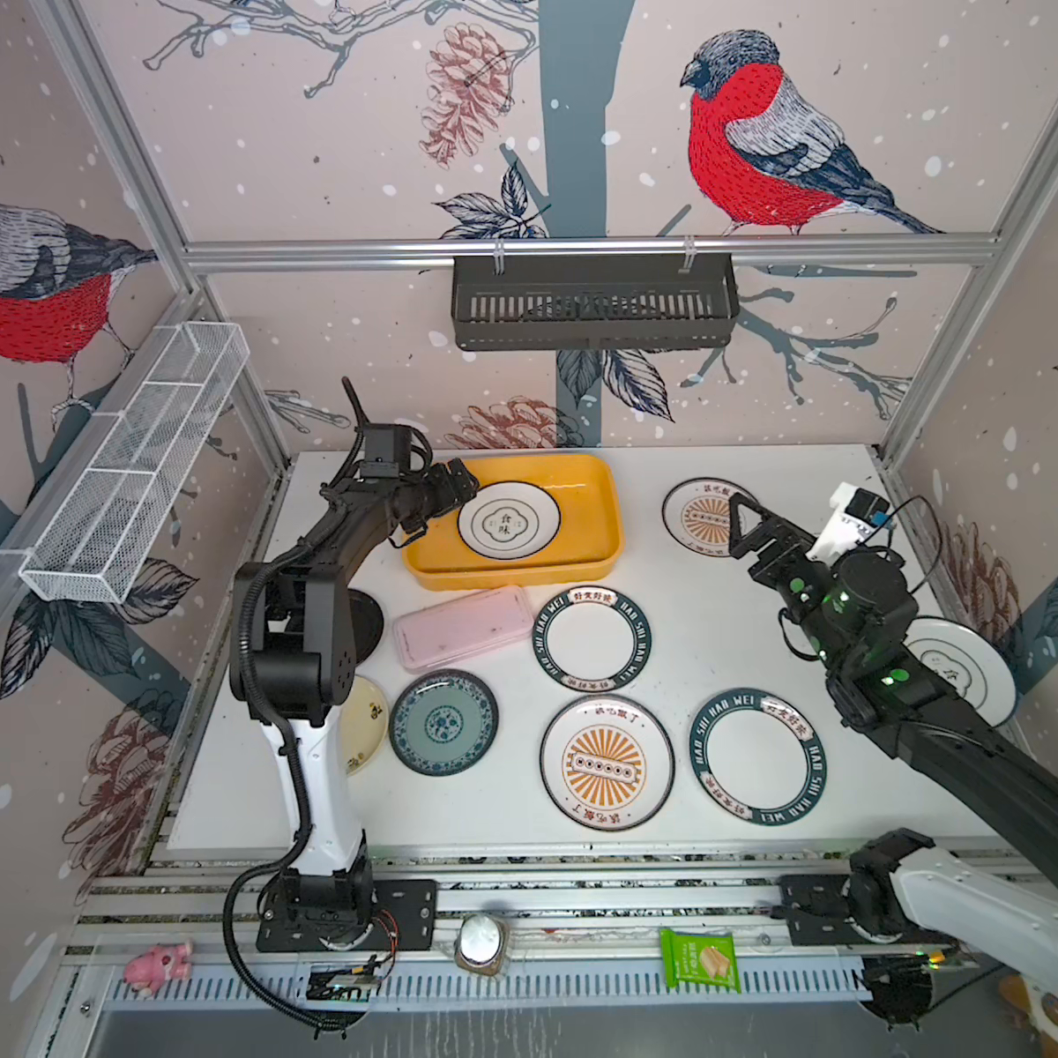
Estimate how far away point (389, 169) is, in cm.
87.6
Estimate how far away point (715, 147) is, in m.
0.870
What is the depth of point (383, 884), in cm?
76.0
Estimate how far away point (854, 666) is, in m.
0.594
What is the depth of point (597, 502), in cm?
114.7
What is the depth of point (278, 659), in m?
0.551
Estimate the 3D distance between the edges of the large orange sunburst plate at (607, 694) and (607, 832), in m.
0.174
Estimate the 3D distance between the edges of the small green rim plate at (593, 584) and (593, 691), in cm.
16.8
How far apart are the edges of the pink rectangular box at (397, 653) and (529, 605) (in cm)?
20.7
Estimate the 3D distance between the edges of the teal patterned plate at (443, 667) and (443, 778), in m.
0.148
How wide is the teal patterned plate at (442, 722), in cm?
15.4
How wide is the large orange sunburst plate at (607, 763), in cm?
17.8
